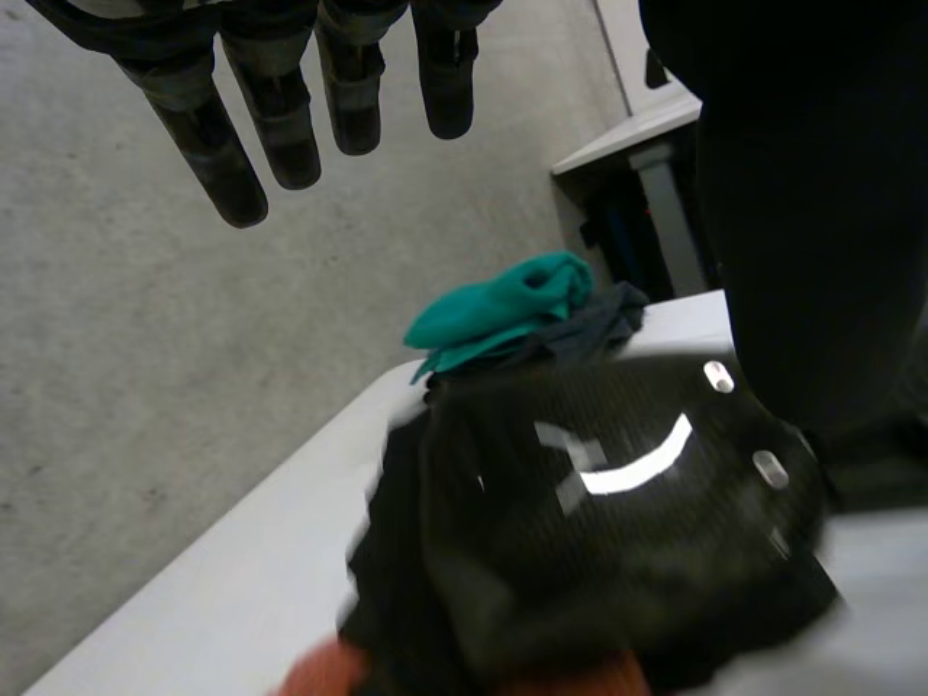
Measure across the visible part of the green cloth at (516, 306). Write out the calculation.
Actual size ≈ 21.9 cm
Endpoints: (416, 347), (591, 277)
Apparent size = √((591 − 416)² + (347 − 277)²) = 188 px
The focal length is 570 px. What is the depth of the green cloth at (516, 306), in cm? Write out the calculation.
Distance from the camera = focal length × actual size ÷ apparent size = 570 × 21.9 ÷ 188 = 66.4 cm
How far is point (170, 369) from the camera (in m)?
0.682
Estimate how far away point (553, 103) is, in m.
1.810
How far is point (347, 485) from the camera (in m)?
0.627
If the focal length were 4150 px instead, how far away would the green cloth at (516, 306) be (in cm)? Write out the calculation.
Distance from the camera = focal length × actual size ÷ apparent size = 4150 × 21.9 ÷ 188 = 483.4 cm
